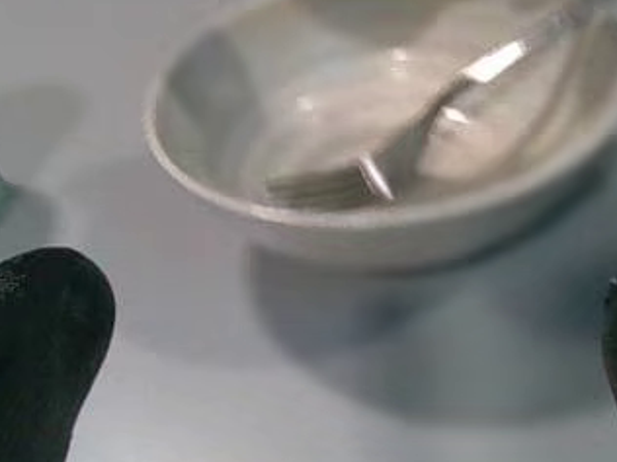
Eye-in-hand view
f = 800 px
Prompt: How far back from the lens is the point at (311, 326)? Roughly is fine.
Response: about 27 cm

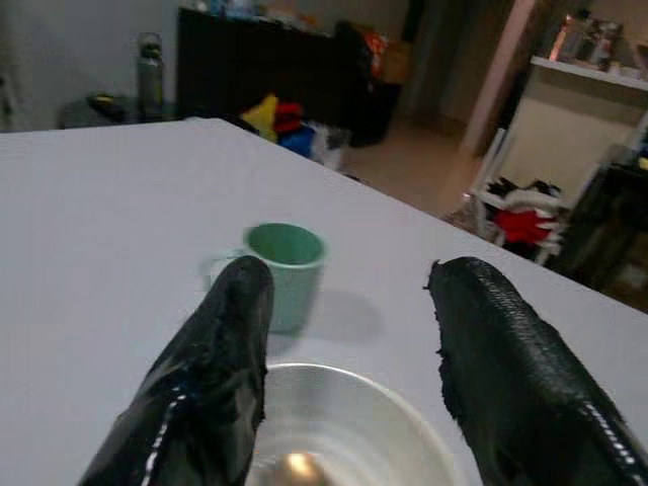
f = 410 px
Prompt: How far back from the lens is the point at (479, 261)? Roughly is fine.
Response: about 9 cm

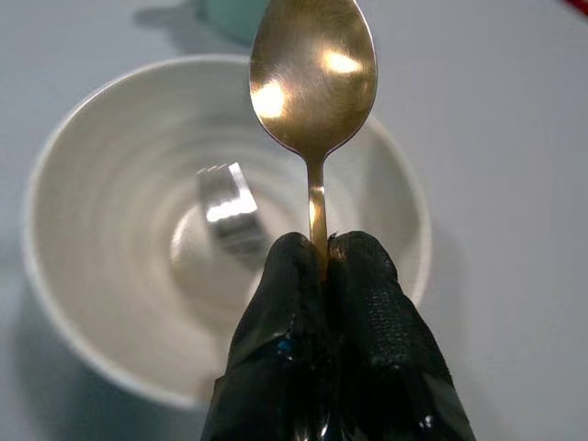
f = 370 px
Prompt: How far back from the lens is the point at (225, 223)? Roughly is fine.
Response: about 19 cm

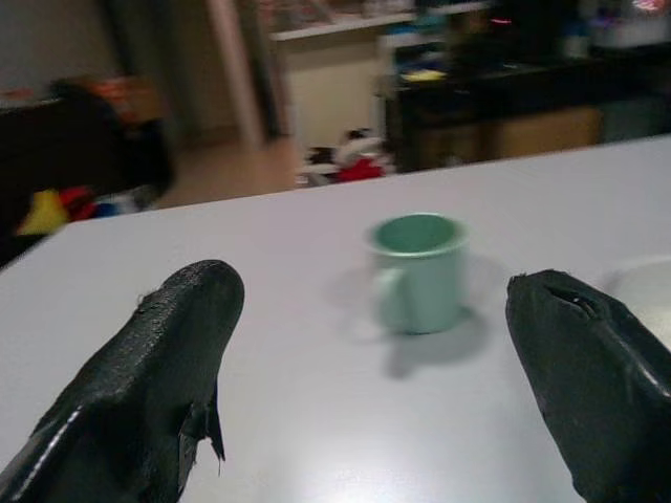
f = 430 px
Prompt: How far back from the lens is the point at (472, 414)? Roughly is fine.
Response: about 28 cm

